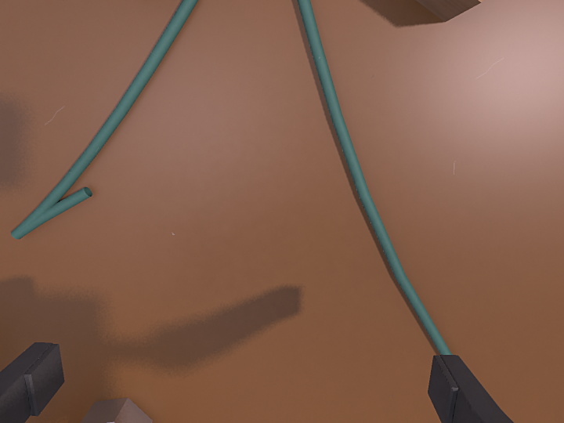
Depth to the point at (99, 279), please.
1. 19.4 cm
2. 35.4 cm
1
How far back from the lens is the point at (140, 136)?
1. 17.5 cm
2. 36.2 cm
1
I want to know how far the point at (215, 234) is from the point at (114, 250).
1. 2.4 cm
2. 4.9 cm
2
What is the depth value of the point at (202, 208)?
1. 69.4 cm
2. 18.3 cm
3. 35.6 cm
2
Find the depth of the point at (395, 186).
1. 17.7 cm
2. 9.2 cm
1
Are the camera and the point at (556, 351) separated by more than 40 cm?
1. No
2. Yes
1
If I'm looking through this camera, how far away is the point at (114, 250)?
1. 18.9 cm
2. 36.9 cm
1
